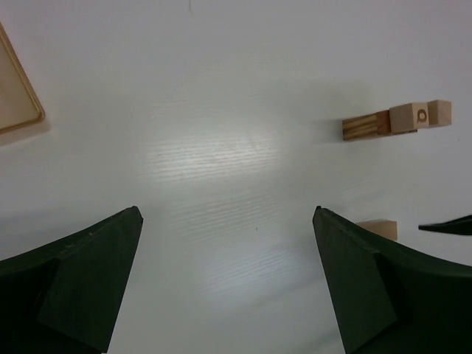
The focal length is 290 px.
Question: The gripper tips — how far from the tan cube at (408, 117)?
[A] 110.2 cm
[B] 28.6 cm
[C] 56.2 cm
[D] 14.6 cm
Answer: [B] 28.6 cm

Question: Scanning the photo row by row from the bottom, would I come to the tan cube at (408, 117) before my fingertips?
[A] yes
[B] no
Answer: [B] no

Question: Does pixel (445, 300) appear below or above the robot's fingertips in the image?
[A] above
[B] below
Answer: [B] below

